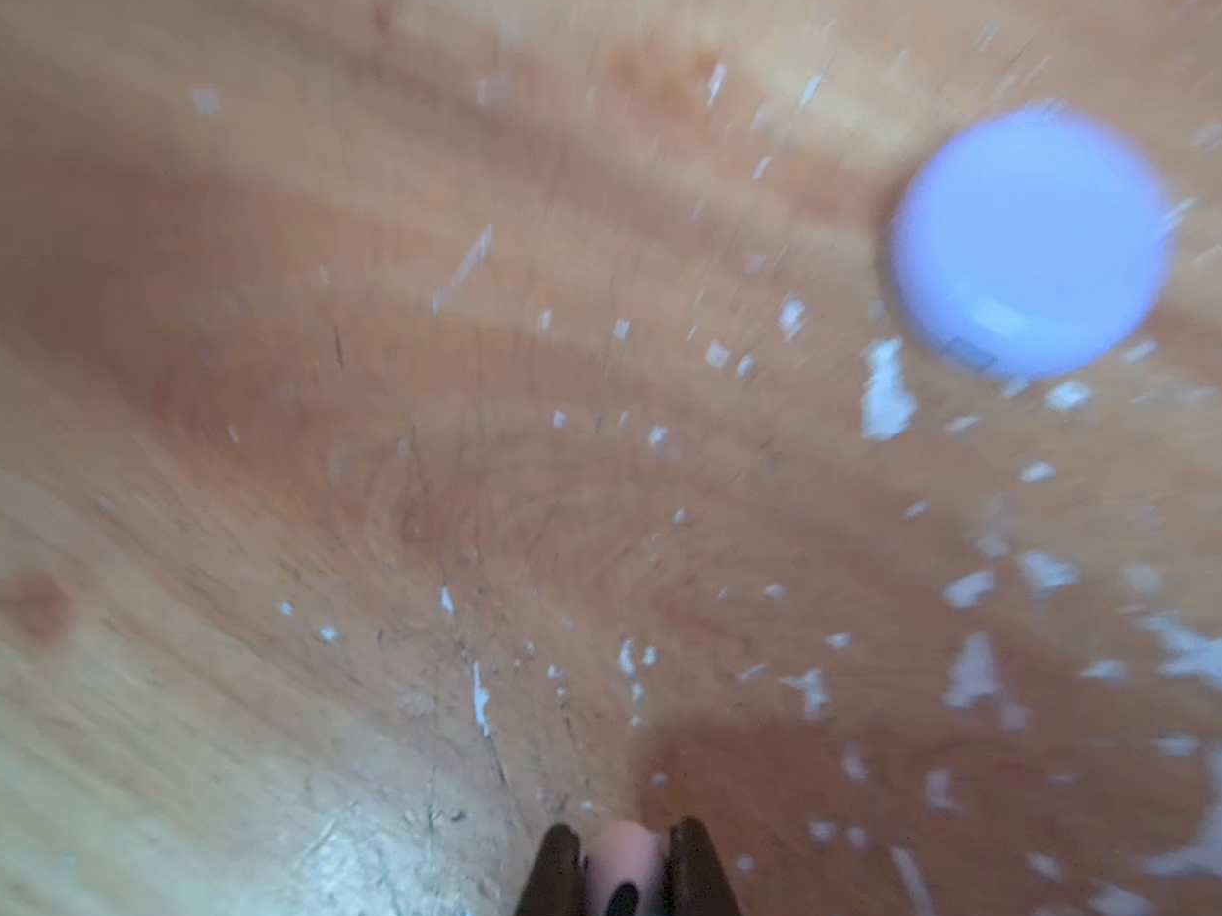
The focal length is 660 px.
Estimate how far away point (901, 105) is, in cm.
15.1
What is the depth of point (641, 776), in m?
0.122
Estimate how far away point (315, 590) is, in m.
0.130
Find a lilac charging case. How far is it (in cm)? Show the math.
Pixel: (1031, 234)
Edge pixels: (1000, 117), (1064, 372)
Size in pixels = √((1064 - 1000)² + (372 - 117)²) = 263 px
True size ≈ 4.8 cm
Depth = focal length · true size / size in pixels = 660 · 4.8 / 263 = 12.0 cm
